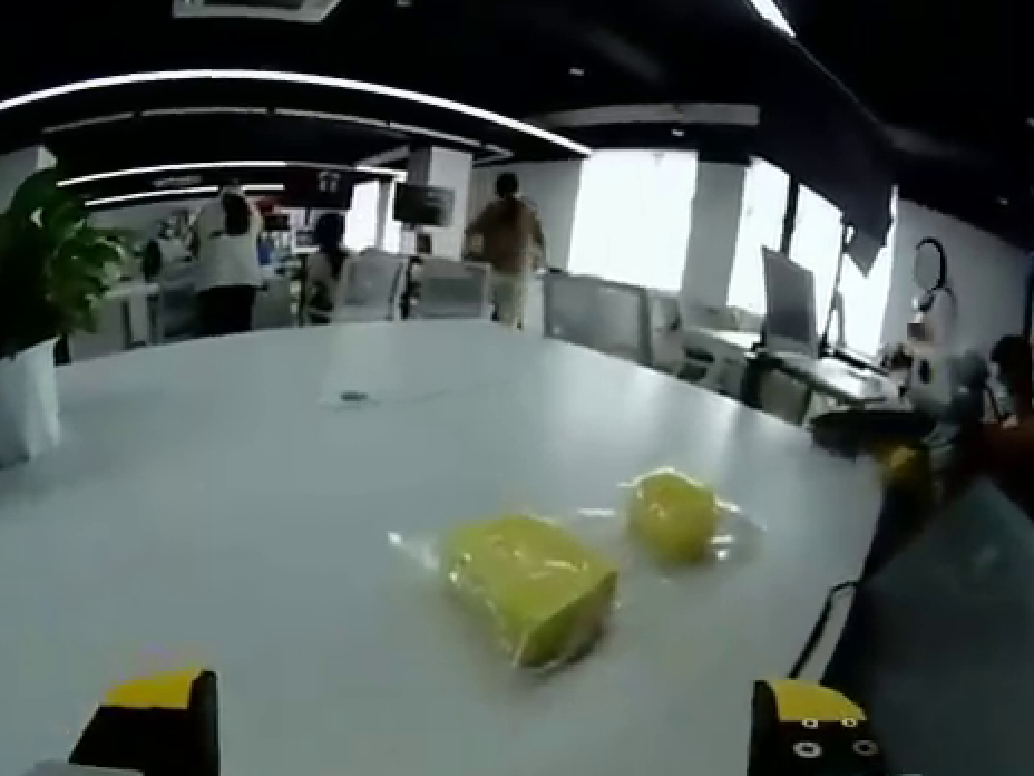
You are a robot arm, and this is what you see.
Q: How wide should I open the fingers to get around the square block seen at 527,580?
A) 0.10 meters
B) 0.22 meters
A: A
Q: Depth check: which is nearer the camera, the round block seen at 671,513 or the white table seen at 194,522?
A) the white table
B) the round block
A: A
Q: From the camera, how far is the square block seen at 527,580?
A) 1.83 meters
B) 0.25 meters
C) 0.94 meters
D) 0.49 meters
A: B
